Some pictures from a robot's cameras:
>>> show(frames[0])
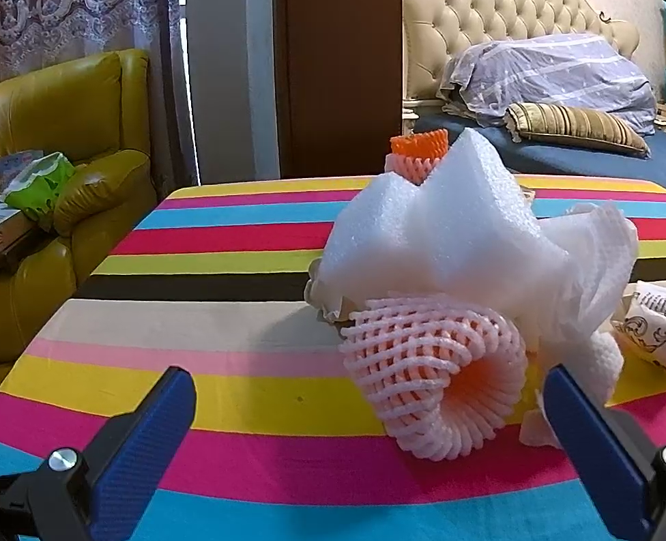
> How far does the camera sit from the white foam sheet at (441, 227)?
212 mm.
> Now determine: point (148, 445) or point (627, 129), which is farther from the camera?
Point (627, 129).
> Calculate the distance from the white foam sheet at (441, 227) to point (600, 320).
99 mm.
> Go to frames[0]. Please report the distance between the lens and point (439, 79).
1967 mm.
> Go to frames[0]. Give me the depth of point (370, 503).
178 mm.
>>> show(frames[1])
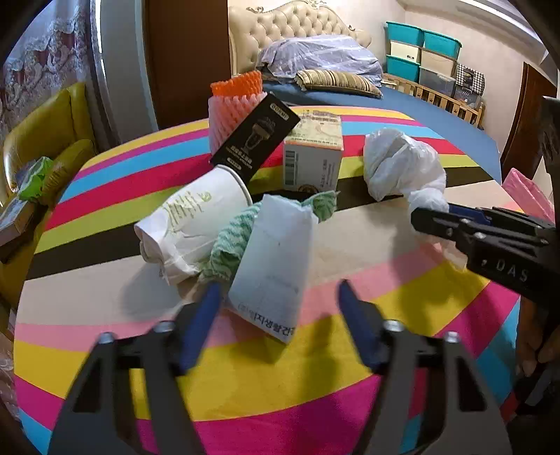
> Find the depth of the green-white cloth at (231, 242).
123 mm.
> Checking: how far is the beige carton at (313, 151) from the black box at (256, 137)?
51 mm.
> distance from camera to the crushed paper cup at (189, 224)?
130 mm.
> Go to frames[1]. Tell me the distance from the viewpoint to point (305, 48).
1248 mm.
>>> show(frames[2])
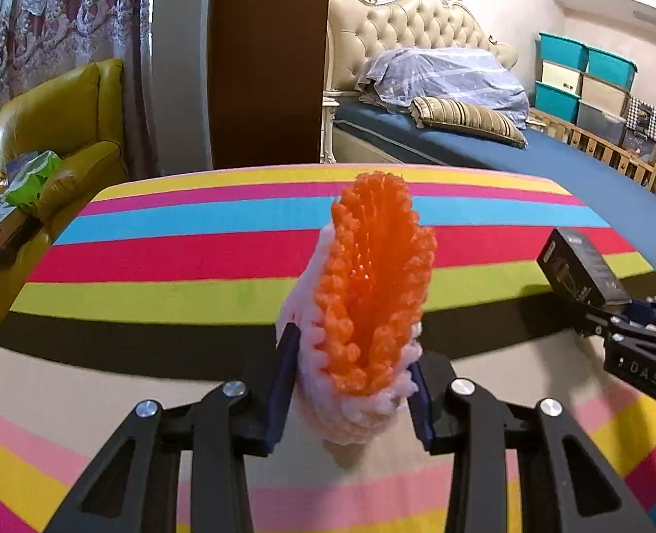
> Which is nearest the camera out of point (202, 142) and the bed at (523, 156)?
The bed at (523, 156).
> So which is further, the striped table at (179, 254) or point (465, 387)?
The striped table at (179, 254).
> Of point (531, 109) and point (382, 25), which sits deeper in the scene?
Point (531, 109).
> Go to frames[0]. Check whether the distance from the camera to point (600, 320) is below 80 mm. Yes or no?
No.
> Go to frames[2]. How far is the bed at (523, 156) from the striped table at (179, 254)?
1328 mm.
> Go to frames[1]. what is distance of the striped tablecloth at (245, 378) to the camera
99 mm.
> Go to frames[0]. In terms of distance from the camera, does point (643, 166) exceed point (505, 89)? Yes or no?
No.
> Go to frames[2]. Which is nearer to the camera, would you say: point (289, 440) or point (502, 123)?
Point (289, 440).
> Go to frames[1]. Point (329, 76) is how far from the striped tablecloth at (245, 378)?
1494 mm.
